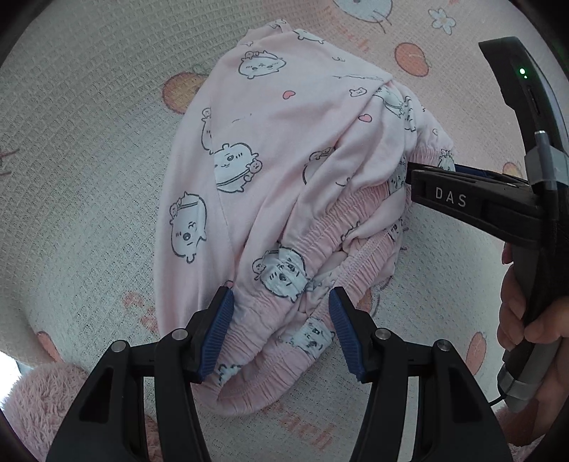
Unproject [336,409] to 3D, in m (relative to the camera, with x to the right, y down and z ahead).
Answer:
(0.038, 0.123, 0.116)

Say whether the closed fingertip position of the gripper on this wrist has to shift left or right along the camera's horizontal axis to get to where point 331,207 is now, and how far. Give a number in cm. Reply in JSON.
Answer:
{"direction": "right", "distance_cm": 2.7}

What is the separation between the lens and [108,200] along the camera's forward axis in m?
0.12

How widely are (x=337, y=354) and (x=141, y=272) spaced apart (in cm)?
14.1

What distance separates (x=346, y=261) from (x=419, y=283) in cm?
8.8

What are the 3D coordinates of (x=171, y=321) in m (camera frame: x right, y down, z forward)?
(-0.062, 0.047, 0.104)

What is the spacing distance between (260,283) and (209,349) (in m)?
0.04

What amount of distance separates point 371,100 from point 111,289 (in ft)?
0.71

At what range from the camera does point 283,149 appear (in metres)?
0.12

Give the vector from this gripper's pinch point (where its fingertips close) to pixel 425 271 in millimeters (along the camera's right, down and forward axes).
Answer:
(125, -4, 30)

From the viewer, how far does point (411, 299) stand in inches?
5.91

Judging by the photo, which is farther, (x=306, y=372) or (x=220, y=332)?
(x=306, y=372)

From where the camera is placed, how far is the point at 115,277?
11.4 centimetres

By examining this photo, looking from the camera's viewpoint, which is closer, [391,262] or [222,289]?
[222,289]

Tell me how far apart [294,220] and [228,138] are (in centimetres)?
6.9

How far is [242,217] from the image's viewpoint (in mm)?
114

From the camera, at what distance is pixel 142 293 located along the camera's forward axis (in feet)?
0.38

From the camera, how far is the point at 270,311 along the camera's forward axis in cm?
10.6

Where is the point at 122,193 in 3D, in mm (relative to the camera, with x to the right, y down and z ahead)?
(-117, -32, 127)

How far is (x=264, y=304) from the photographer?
0.11 meters

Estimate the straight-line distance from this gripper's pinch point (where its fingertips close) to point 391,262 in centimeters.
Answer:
8.1

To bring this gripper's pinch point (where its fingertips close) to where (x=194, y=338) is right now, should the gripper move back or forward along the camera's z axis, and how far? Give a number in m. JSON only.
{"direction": "back", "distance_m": 0.059}

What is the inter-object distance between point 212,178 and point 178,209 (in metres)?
0.03

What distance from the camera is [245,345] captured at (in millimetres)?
101
